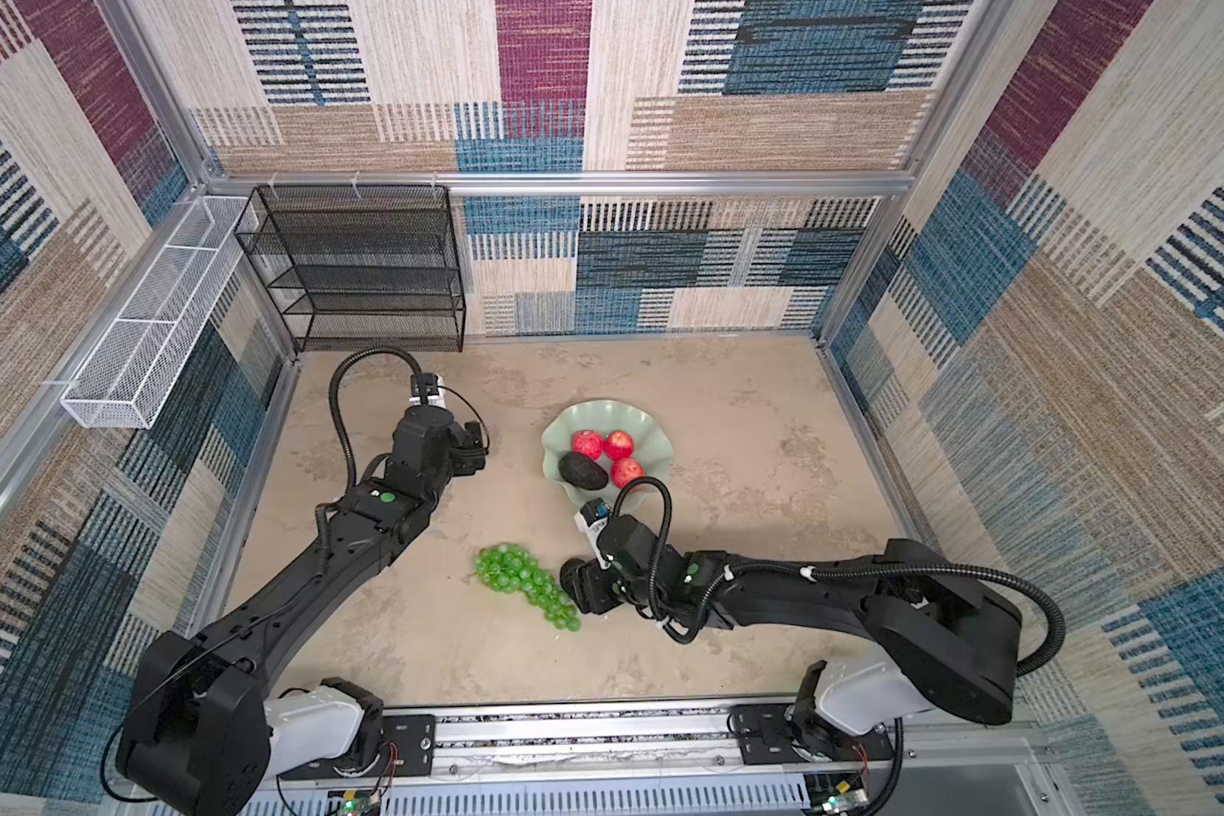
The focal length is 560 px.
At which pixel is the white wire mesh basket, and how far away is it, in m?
(123, 384), 0.713 m
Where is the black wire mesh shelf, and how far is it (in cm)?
(346, 268), 112.1 cm
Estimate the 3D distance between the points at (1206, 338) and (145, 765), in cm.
101.7
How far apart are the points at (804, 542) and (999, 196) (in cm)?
58.7
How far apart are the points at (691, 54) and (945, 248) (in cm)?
51.2
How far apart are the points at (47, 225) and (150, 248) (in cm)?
16.4
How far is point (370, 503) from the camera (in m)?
0.591
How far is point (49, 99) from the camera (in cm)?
66.2
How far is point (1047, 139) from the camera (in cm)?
71.8
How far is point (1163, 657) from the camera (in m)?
0.604
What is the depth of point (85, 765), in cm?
69.5
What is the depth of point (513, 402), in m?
1.126
